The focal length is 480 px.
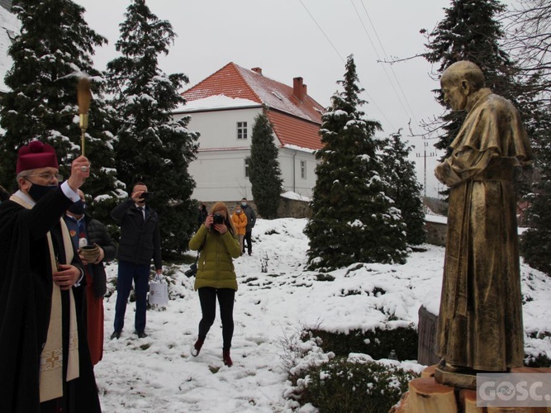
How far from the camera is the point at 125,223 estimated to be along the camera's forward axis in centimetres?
707

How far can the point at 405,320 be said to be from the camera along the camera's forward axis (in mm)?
6796

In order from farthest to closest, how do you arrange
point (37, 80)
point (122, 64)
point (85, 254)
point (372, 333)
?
point (122, 64) > point (37, 80) > point (372, 333) > point (85, 254)

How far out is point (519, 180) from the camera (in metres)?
15.1

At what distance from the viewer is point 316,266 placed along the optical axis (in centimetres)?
1401

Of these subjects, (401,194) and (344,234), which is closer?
(344,234)

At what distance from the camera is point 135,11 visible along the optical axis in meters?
15.3

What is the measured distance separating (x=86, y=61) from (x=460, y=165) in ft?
41.9

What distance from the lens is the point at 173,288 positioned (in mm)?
10256

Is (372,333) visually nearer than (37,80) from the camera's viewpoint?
Yes

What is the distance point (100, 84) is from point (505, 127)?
1193cm

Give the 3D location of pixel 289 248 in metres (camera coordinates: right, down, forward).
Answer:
(0.58, 1.73, 19.98)

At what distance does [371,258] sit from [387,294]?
6046 mm

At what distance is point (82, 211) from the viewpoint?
4.76m

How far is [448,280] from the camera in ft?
9.67

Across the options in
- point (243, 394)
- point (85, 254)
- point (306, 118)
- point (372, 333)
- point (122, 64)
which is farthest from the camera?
point (306, 118)

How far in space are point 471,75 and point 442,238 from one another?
2155cm

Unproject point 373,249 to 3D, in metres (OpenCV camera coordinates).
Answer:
(2.77, 1.22, 13.59)

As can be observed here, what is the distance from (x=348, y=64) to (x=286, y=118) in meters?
20.1

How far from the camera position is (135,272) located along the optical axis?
7064mm

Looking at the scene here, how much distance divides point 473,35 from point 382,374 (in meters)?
13.4

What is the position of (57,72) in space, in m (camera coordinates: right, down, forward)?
(-5.76, -3.54, 12.75)

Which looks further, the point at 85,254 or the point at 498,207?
the point at 85,254
